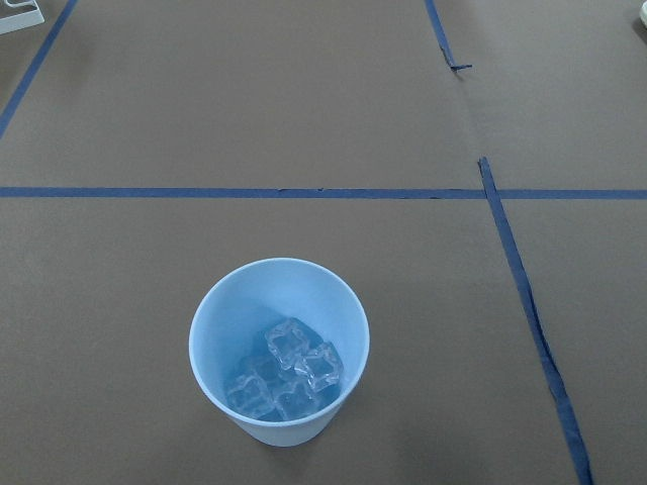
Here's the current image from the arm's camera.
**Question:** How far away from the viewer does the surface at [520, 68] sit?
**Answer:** 47.2 centimeters

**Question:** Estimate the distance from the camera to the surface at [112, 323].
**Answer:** 29.2 centimeters

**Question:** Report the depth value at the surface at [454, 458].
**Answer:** 25.2 centimeters

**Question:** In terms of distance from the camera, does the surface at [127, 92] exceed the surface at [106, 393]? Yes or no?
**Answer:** Yes

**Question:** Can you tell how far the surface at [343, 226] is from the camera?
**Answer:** 34.3 centimeters

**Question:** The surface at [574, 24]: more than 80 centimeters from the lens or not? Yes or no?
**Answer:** No

